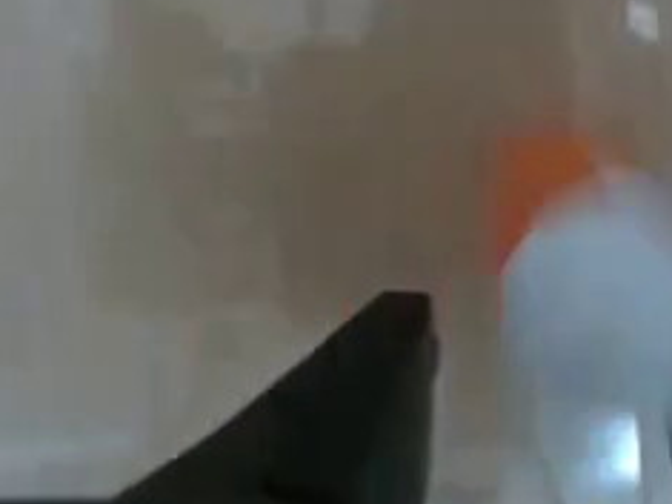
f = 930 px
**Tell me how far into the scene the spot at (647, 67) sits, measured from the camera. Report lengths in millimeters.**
~106 millimeters.

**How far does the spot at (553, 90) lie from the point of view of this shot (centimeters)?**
~10.9 centimeters.

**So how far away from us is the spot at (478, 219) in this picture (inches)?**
~4.5 inches.

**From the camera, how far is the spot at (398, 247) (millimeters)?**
~119 millimeters.

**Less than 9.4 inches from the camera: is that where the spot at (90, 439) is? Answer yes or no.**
Yes.

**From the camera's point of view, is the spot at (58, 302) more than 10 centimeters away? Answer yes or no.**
Yes.

